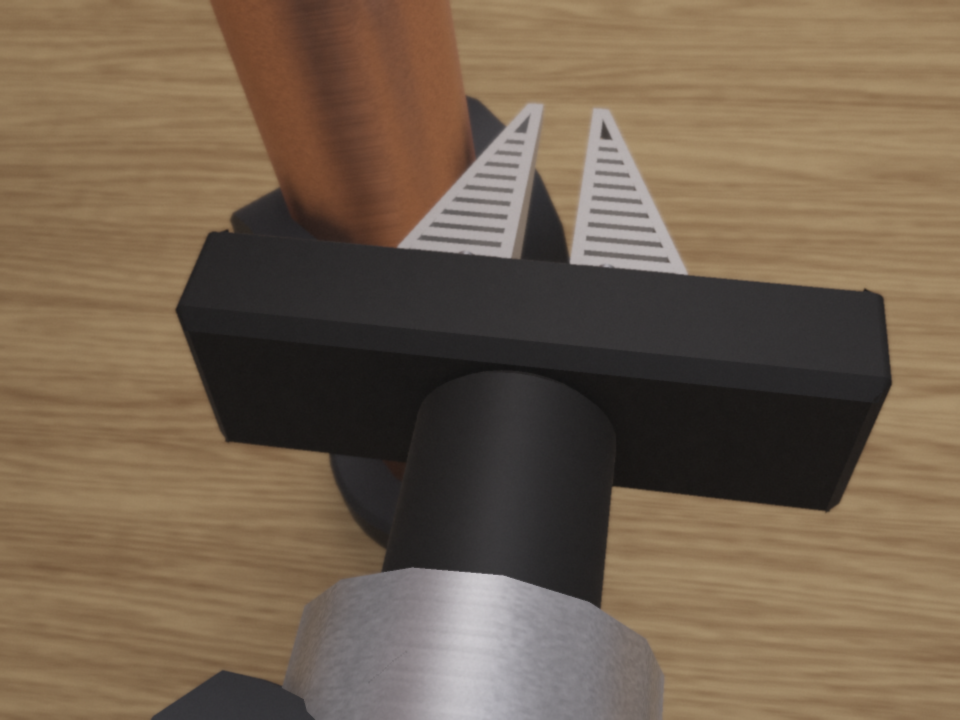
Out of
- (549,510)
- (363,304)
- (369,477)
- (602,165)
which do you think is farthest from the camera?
(369,477)

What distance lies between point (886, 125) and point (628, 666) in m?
0.61

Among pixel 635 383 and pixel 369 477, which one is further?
pixel 369 477

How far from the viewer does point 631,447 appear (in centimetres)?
25.9

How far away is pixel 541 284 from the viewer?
0.821 feet

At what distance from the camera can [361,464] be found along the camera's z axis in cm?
57.7

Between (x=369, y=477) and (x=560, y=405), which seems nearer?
(x=560, y=405)

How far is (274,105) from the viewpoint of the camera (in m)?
0.35

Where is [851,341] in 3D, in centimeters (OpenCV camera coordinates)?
(8.1, -0.4, 23.7)

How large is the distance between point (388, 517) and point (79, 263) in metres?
0.31

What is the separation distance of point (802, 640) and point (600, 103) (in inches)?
15.42

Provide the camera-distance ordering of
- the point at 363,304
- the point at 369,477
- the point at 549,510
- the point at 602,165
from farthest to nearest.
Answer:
the point at 369,477 → the point at 602,165 → the point at 363,304 → the point at 549,510

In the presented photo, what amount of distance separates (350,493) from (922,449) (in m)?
0.31

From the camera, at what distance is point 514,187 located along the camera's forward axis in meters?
0.30

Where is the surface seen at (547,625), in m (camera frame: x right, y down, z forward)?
(0.012, 0.046, 0.191)

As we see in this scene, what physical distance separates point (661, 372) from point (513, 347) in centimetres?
3.3

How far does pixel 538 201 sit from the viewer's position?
16.88 inches

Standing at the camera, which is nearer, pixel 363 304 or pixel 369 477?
pixel 363 304

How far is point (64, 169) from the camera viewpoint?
2.541 ft

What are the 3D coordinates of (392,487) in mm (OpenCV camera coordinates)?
(-45, 66, 568)

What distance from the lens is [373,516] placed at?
560 millimetres

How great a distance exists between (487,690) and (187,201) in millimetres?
621

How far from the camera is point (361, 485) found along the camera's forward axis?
570 millimetres
